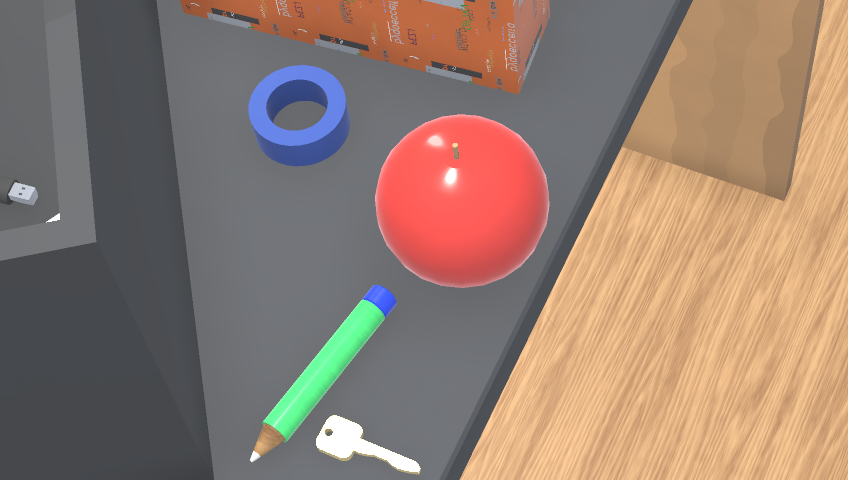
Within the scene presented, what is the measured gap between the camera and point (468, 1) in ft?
2.749

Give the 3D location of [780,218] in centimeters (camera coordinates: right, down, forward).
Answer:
(34.2, -2.1, 164.2)

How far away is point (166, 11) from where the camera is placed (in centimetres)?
94.1

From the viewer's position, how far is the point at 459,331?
0.825m

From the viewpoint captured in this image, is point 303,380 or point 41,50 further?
point 41,50

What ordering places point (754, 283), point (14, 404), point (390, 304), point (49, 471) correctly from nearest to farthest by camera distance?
point (14, 404), point (49, 471), point (390, 304), point (754, 283)

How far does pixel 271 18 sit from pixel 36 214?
0.161 m

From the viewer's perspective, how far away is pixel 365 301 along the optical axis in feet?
2.696

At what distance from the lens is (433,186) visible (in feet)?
2.560

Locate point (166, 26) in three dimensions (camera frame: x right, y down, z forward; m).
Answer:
(-0.141, -0.117, 0.936)

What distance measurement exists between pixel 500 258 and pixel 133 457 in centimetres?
18.9

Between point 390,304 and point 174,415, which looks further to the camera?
point 390,304

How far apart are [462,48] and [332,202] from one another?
4.05 inches

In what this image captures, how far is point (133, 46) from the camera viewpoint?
0.811m

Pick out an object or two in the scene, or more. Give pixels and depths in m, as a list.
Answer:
- key [354,443]: 0.796 m

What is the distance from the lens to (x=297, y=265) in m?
0.851

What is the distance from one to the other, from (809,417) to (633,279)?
8.26 inches

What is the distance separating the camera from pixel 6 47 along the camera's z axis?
36.78 inches
